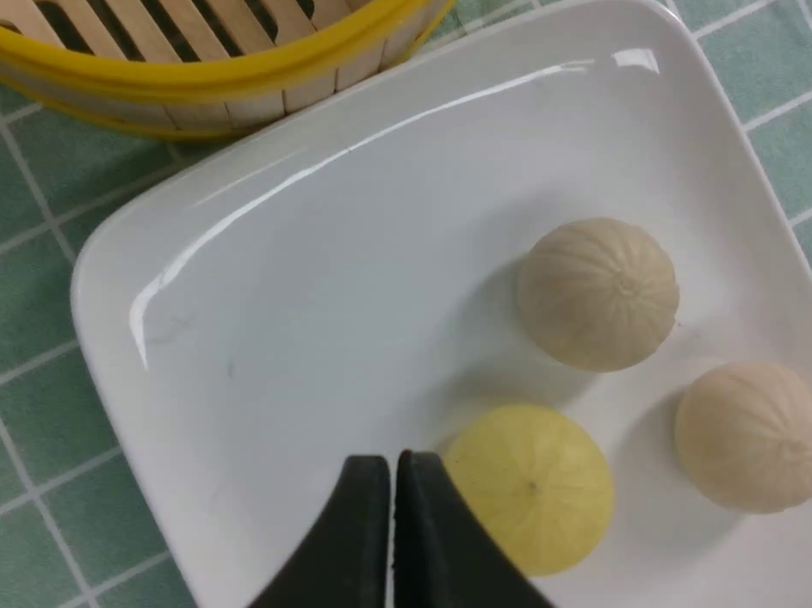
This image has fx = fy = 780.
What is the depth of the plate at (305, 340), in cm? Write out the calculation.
Actual span ≈ 25.7 cm
Edges: (172, 550), (802, 257)
Span in pixels = √((802 - 172)² + (550 - 257)²) = 695 px
Distance = focal length × actual span / span in pixels = 780 × 25.7 / 695 = 28.8 cm
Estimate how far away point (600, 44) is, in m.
0.303
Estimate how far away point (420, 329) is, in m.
0.279
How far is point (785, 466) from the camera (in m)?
0.248
